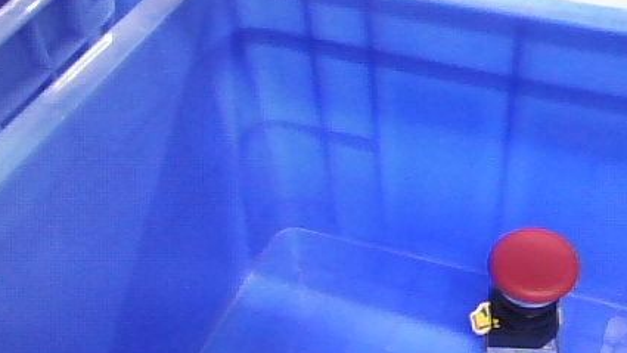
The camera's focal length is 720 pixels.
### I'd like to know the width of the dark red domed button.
Roughly 3.7 centimeters

